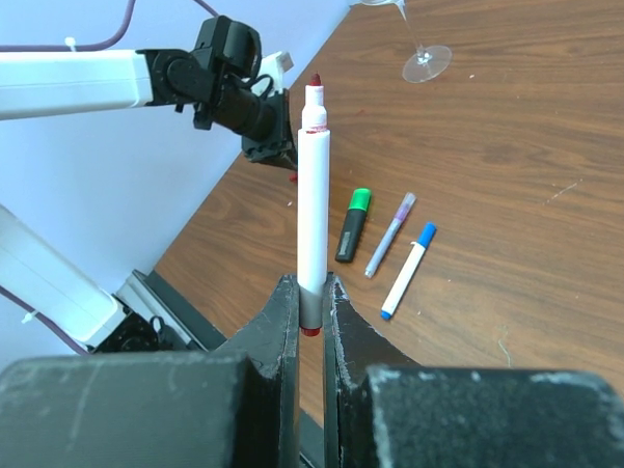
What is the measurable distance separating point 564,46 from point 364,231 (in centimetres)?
34.7

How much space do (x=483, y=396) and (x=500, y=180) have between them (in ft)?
1.571

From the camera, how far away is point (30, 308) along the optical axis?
1.417 feet

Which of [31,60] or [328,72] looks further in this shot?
[328,72]

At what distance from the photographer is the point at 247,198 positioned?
28.28 inches

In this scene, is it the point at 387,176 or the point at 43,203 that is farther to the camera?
the point at 43,203

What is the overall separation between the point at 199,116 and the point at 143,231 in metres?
0.367

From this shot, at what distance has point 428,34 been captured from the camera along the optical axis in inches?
26.87

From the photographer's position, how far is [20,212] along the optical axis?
0.640 metres

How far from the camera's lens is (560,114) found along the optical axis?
46.3 centimetres

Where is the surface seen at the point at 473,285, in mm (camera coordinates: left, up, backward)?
(-165, -53, -413)

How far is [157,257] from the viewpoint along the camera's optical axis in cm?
81.1

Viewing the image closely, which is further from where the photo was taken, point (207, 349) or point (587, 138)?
point (207, 349)

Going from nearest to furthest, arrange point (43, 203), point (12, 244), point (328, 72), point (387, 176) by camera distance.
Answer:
point (12, 244) → point (387, 176) → point (43, 203) → point (328, 72)

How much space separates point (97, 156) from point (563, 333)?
705 mm

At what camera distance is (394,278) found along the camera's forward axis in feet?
1.543

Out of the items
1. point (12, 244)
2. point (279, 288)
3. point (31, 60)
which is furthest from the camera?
point (12, 244)

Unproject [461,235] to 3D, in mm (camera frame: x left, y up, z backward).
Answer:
(-166, -1, -452)

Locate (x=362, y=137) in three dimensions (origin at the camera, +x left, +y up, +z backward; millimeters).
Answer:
(-79, 150, -633)

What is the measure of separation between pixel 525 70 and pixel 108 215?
0.697 m

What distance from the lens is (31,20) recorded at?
1.900ft

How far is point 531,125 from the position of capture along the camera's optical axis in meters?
0.477

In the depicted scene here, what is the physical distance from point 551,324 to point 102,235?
70.2cm
